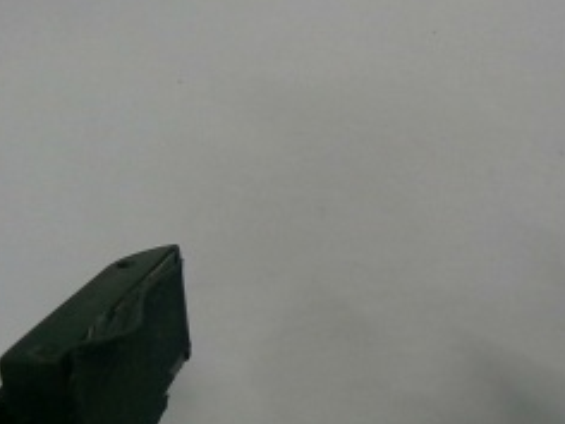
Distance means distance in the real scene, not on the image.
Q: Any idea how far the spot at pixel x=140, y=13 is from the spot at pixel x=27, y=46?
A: 3.5 centimetres.
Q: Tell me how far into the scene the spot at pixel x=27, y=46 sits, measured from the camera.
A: 17.5 centimetres.
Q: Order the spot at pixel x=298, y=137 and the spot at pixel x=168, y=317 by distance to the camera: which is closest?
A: The spot at pixel x=168, y=317.
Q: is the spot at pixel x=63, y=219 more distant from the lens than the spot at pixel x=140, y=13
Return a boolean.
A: False
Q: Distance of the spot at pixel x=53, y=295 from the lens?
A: 13.3 centimetres.
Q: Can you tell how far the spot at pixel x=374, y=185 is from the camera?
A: 14.4 centimetres.
